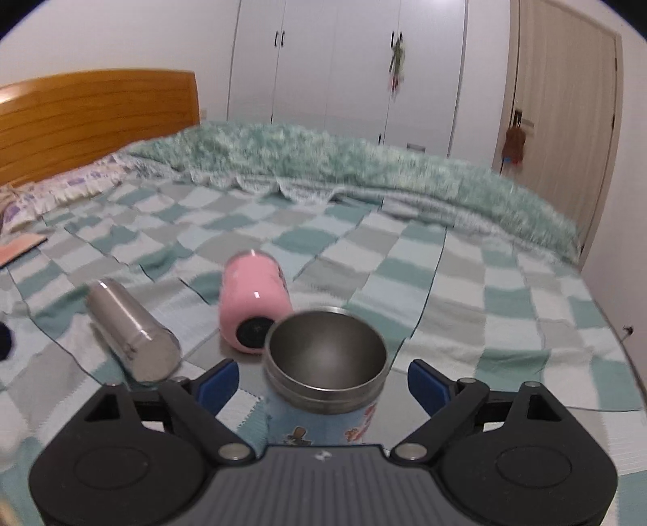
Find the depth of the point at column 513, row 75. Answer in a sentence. Its depth is about 1.21 metres.
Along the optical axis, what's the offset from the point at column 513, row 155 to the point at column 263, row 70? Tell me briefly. By about 0.31 metres.
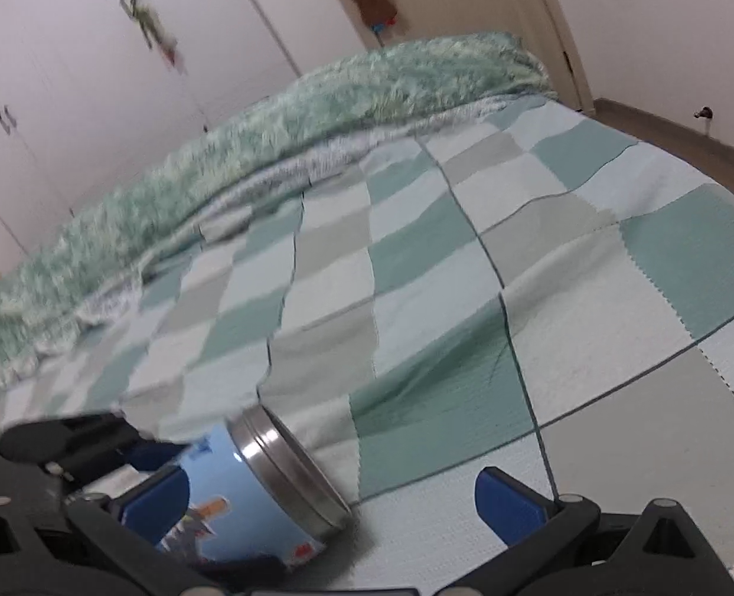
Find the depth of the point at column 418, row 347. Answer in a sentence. Its depth is about 0.27 metres.
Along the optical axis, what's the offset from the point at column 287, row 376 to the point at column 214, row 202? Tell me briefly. By about 0.37 metres.
